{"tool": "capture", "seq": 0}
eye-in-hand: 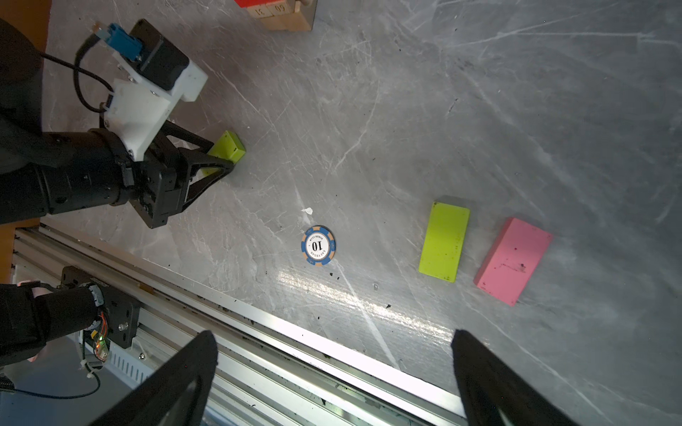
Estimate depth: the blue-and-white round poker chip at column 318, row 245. 259mm
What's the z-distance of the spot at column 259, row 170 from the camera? 292mm
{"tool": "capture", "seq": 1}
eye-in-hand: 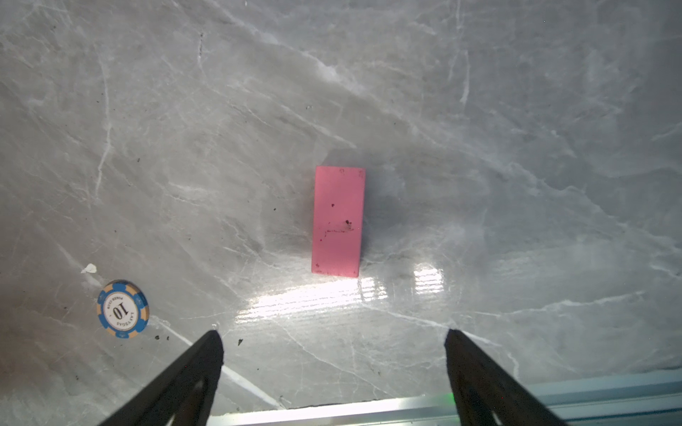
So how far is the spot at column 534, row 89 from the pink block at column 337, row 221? 129mm
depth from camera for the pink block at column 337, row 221 138mm
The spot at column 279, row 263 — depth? 161mm
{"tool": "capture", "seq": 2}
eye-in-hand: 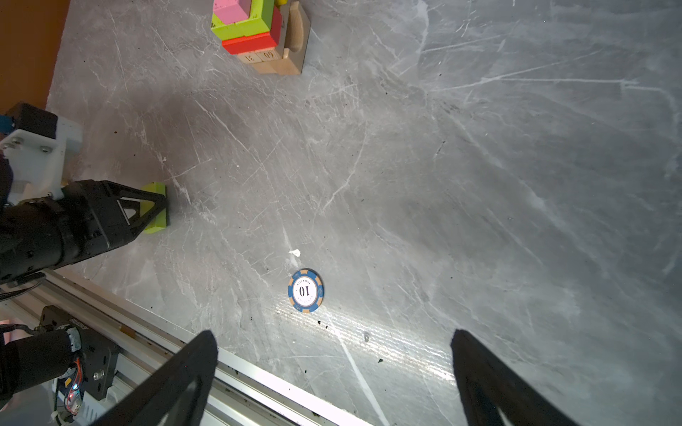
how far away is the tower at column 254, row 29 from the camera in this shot 223mm
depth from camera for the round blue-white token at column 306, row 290 244mm
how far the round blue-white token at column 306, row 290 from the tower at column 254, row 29 239mm
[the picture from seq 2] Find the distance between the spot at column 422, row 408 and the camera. 199mm
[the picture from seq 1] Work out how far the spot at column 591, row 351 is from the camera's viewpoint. 146mm
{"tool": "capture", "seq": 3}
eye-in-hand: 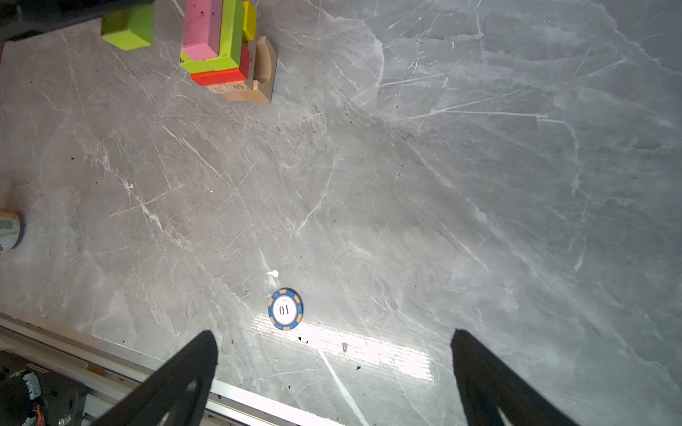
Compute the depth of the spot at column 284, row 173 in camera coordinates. 277mm
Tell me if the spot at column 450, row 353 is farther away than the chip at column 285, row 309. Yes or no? no
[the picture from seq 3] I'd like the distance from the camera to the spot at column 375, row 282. 238mm
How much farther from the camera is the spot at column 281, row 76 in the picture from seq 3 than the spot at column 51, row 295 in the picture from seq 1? 108mm
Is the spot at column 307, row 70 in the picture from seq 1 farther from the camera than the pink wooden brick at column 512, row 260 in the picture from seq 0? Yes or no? no
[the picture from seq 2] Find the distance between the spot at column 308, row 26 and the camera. 274mm
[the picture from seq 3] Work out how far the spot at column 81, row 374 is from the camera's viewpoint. 327mm
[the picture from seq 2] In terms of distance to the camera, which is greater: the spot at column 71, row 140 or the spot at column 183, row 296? the spot at column 183, row 296
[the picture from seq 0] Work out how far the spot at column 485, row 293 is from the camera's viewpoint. 207mm
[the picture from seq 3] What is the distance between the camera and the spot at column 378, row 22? 267mm
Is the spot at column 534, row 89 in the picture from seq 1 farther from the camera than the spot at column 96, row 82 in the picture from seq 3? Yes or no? no
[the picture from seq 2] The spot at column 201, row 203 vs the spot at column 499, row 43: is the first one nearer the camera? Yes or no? no
